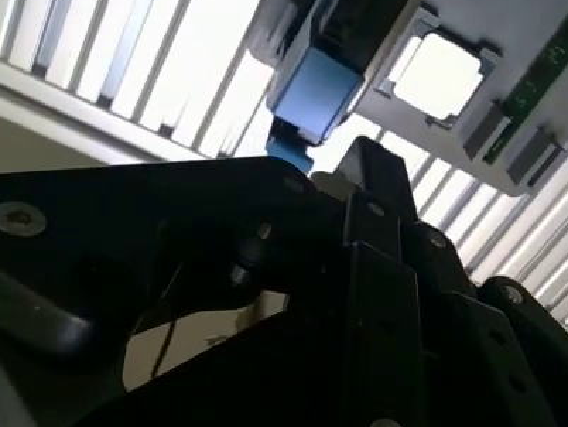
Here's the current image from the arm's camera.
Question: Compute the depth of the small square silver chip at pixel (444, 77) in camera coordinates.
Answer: Roughly 0.312 m.

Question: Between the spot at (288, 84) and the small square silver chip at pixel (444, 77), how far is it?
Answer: Roughly 0.164 m.

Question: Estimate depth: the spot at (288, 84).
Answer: Roughly 0.181 m.

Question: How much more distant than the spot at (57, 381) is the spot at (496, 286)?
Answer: Roughly 0.040 m.

